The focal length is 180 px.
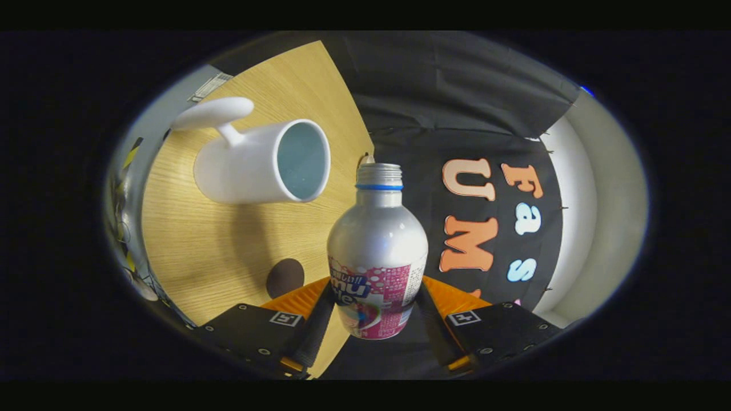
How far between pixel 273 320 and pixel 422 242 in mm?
102

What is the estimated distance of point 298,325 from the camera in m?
0.067

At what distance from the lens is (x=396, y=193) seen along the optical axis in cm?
11.1

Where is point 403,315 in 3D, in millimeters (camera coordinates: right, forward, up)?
(26, 121, -98)

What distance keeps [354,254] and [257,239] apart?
0.185 meters

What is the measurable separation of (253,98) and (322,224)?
334mm

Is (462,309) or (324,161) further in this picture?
(324,161)

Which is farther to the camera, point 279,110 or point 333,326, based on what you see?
point 333,326

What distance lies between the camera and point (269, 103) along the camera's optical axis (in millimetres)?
186

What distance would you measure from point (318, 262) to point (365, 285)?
0.334m

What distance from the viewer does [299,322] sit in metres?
0.070

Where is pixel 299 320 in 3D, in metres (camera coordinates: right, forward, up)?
(-0.036, 0.071, -0.065)

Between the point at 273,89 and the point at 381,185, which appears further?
the point at 273,89

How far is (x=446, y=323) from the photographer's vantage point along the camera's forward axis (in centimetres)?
7.1

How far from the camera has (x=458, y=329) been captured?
0.061 metres

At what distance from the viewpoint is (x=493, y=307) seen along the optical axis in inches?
2.83

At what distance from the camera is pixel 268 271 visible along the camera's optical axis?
0.762 feet
